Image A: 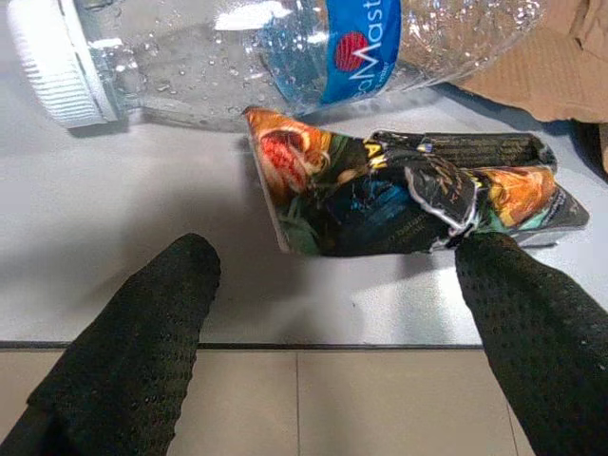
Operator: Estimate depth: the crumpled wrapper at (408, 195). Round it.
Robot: roughly 0.08 m
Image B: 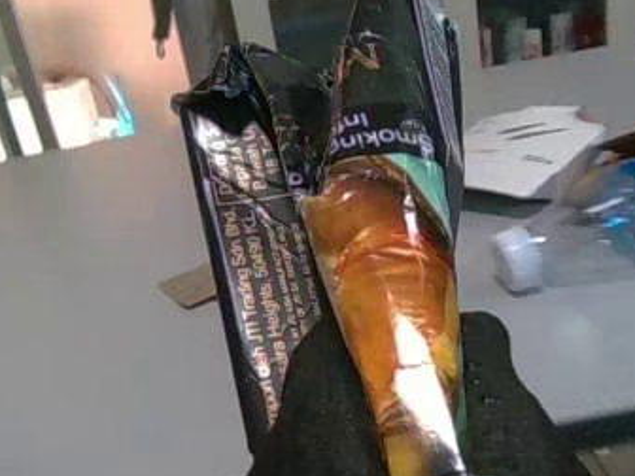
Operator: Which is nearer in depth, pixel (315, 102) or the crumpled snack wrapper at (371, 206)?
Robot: the crumpled snack wrapper at (371, 206)
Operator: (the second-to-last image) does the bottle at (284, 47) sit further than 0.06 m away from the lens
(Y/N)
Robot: Y
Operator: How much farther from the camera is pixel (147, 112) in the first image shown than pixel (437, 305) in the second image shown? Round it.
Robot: 0.05 m
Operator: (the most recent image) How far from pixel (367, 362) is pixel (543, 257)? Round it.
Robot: roughly 0.30 m
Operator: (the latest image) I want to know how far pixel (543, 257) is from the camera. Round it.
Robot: roughly 0.35 m
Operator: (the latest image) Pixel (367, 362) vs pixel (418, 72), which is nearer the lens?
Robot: pixel (367, 362)
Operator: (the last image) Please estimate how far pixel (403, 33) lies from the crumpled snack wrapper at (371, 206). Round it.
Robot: roughly 0.03 m
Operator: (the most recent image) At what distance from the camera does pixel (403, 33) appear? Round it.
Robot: roughly 0.10 m
